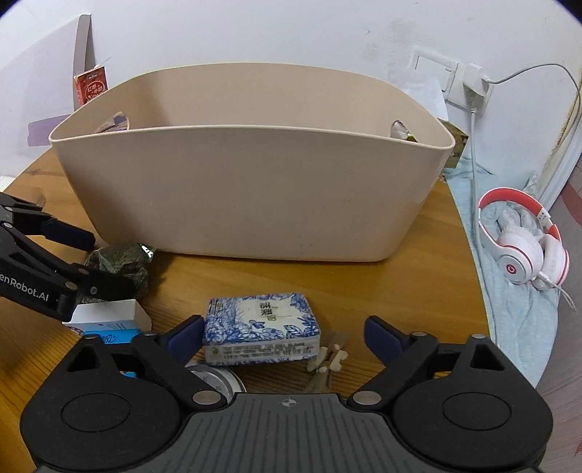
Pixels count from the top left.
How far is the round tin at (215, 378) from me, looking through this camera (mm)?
The camera is 126 mm from the round tin at (215, 378).
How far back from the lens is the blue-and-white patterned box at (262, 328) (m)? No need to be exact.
Its depth is about 0.13 m.
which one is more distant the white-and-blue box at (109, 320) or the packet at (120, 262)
The farther one is the packet.
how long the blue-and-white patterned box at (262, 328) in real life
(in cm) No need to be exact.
around 6 cm
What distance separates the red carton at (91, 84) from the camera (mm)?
Approximately 312 mm.
